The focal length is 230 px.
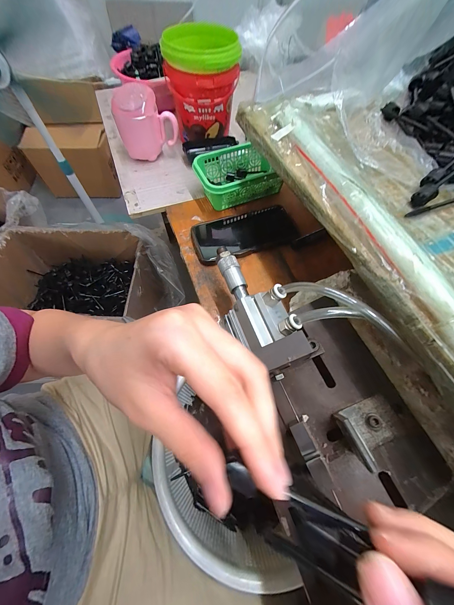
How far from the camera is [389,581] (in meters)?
0.080

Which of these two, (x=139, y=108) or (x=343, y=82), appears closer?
(x=343, y=82)

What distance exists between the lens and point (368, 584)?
0.082 meters

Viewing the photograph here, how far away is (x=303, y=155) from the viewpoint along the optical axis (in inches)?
9.30

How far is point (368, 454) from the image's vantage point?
167mm

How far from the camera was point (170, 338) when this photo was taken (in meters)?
0.107

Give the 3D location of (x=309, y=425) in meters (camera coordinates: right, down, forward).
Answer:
(0.080, 0.118, 0.223)

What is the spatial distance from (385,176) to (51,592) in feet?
1.682

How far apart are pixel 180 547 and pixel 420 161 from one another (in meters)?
0.577

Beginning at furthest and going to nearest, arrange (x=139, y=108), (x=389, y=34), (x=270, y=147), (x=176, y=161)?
(x=176, y=161), (x=139, y=108), (x=270, y=147), (x=389, y=34)

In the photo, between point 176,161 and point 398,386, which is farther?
point 176,161

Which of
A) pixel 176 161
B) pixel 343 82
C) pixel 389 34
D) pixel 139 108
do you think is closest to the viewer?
pixel 389 34

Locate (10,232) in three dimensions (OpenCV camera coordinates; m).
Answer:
(-0.683, -0.221, 0.706)

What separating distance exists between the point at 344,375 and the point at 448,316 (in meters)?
0.107

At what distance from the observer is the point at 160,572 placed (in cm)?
30.9

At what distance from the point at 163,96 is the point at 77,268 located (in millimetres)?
594

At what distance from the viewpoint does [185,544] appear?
33.8cm

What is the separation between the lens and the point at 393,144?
9.75 inches

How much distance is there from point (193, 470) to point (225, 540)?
16.58 inches

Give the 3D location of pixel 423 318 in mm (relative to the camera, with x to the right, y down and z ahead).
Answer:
(136, 11, 159)

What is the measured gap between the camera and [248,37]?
593mm

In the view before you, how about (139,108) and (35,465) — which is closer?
(35,465)

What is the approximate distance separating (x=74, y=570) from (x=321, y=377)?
0.329m
